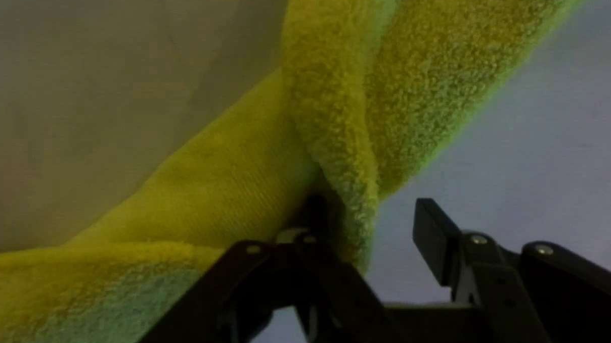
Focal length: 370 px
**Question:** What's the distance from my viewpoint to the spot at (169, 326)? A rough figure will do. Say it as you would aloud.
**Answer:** Nine centimetres.

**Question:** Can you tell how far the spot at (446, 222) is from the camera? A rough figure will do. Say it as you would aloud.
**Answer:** Fourteen centimetres.

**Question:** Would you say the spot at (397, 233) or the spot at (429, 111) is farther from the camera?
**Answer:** The spot at (397, 233).

